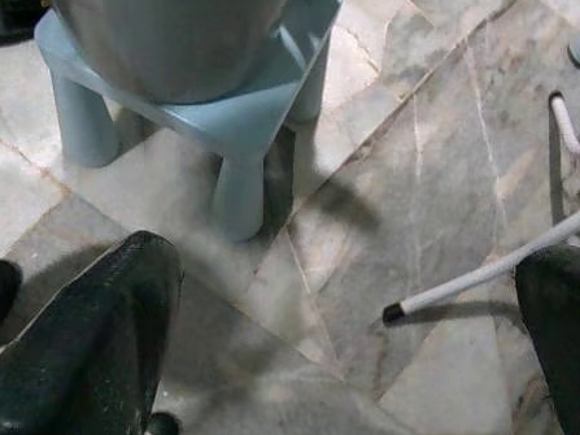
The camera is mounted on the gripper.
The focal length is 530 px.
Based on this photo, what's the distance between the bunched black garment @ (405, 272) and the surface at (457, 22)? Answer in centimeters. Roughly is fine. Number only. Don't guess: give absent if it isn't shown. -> absent
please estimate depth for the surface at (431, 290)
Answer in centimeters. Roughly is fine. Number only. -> 80
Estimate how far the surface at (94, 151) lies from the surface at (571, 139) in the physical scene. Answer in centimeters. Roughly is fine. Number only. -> 79
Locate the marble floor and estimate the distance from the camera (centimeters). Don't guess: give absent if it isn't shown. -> (413, 261), 86 cm
